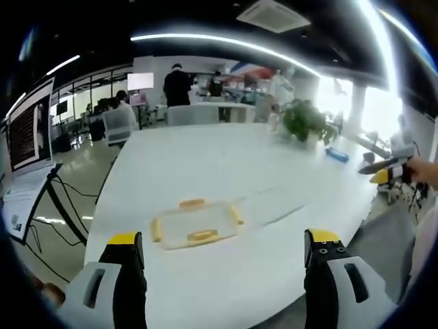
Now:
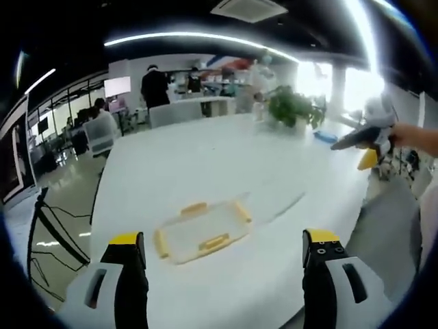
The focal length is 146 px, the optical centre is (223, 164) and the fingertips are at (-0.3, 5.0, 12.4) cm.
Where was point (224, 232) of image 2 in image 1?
[213, 228]
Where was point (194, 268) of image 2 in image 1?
[183, 255]
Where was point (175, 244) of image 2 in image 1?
[169, 232]
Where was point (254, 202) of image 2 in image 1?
[251, 206]
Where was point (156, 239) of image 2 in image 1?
[153, 225]
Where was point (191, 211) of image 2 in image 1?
[188, 205]
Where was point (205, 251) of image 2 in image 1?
[195, 242]
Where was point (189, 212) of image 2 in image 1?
[187, 206]
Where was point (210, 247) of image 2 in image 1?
[199, 239]
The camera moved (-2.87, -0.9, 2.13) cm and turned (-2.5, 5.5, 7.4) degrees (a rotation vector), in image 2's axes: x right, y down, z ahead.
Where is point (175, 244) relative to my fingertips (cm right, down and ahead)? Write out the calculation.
In image 1: (169, 232)
Lens distortion: large, but it has little effect on this depth
Corrected for the turn = (169, 232) rotated by (2.5, -5.5, -7.4) degrees = (163, 234)
Shift in x = 163 - 175 = -12 px
Pixels from centre = 163 - 223 = -60 px
Depth = (focal length × move right - pixels from centre × move ahead) / shift = (146 × (-2.87) - (-60) × 2.13) / (-12) = (-419.02 - (-127.8)) / (-12) = -291.22 / (-12) = 24.3 cm
Right of the camera ≈ -9.4 cm
Down from the camera ≈ 15.8 cm
Offset = (right, down, depth) - fingertips = (-9.4, 15.8, 24.3) - (-0.3, 5.0, 12.4) = (-9.1, 10.8, 11.9) cm
Would the fingertips close on that exact spot? no
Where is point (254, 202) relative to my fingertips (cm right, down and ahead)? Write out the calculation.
In image 1: (251, 206)
Lens distortion: small
Corrected for the turn = (251, 206) rotated by (2.5, -5.5, -7.4) degrees = (241, 196)
Shift in x = 241 - 254 = -13 px
Pixels from centre = 241 - 223 = 18 px
Depth = (focal length × move right - pixels from centre × move ahead) / shift = (146 × (-2.87) - 18 × 2.13) / (-13) = (-419.02 - 38.34) / (-13) = -457.36 / (-13) = 35.2 cm
Right of the camera ≈ 7.7 cm
Down from the camera ≈ 9.6 cm
Offset = (right, down, depth) - fingertips = (7.7, 9.6, 35.2) - (-0.3, 5.0, 12.4) = (8.0, 4.6, 22.8) cm
Would the fingertips close on that exact spot? no
